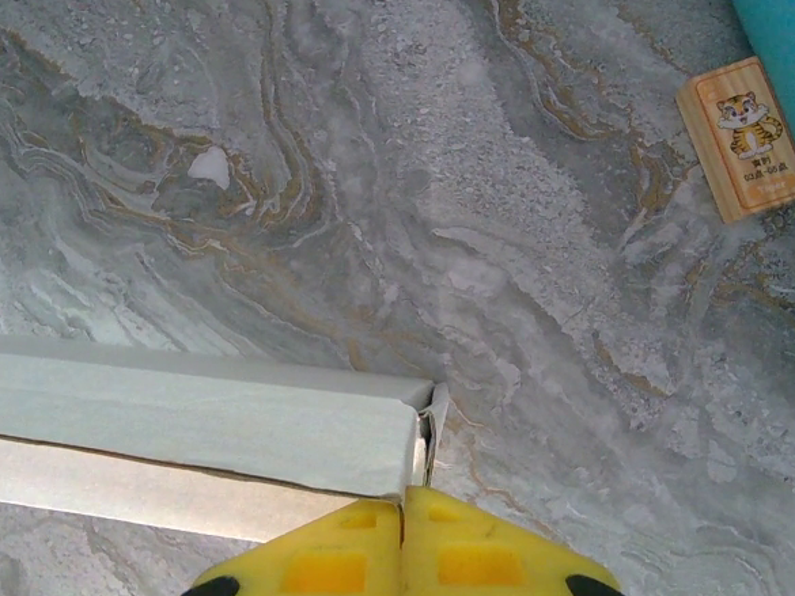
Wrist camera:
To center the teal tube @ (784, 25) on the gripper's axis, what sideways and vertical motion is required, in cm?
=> 14.7 right and 8.7 up
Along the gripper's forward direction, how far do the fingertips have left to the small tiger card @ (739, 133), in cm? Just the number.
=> 15.0
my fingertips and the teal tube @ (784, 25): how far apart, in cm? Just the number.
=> 23.2
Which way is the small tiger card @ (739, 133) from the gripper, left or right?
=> right
